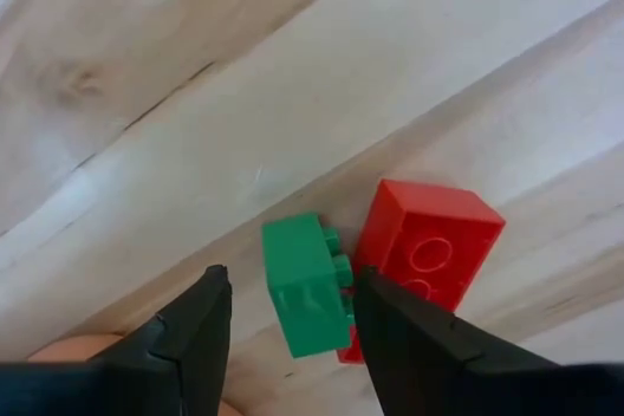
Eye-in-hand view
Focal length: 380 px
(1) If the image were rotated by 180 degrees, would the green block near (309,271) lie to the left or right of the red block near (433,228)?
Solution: Right
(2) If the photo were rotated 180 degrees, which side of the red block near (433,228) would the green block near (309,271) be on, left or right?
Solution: Right
